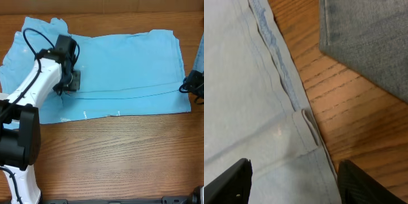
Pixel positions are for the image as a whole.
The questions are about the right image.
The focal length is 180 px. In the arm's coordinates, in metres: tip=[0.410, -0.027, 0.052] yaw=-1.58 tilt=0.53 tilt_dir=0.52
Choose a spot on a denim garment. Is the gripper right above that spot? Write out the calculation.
Denim garment: at (398, 46)
Going straight down, the gripper lands at: (314, 144)
Gap right in the image ≈ 0.058 m
Gap up in the image ≈ 0.073 m
Image right, in the arm's axes = (cos(yaw), sin(yaw)) = (cos(-1.58), sin(-1.58)) = (-0.009, -1.000)
Image up, in the arm's axes = (-sin(yaw), cos(yaw)) = (1.000, -0.009)
Move = gap right · image right + gap up · image up = 0.058 · (-0.009, -1.000) + 0.073 · (1.000, -0.009) = (0.072, -0.059) m
New position = tip + move = (0.410, -0.027) + (0.072, -0.059) = (0.482, -0.086) m
Length of the move = √(0.072² + (-0.059)²) = 0.093 m
Lined up (within 0.02 m)? 0.093 ≥ 0.02, so no
